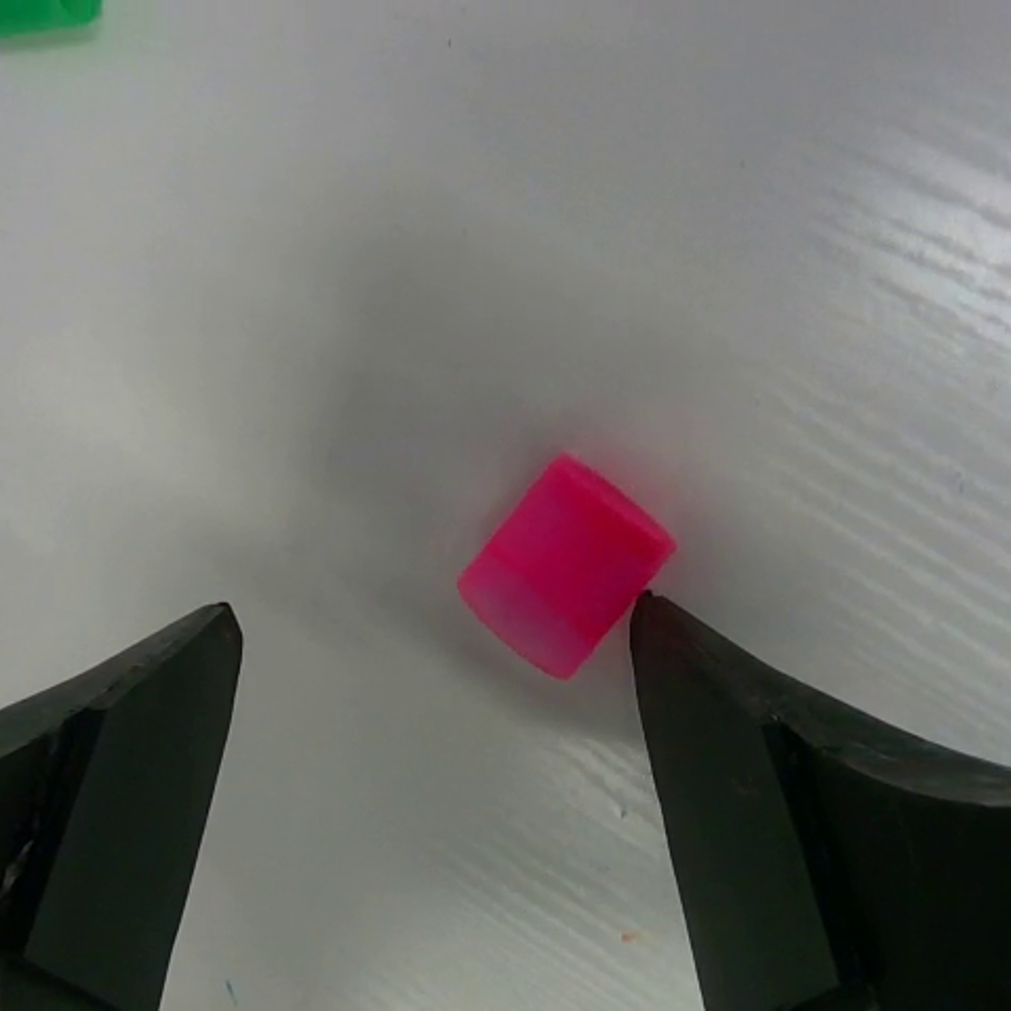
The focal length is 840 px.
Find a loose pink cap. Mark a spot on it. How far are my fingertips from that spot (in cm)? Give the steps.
Where the fingertips would meet: at (433, 619), depth ≈ 14.9 cm
Loose pink cap: at (565, 565), depth ≈ 14.3 cm
Forward = object depth - fingertip depth = 14.3 - 14.9 = -0.6 cm
Right of the fingertips ≈ 2.3 cm
Down from the fingertips ≈ -1.0 cm
Total distance = sqrt(forward^2 + right^2 + down^2) = sqrt((-0.6)^2 + 2.3^2 + (-1.0)^2) = 2.6 cm
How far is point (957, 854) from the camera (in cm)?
5.2
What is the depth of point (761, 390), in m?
0.14
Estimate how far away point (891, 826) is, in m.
0.06
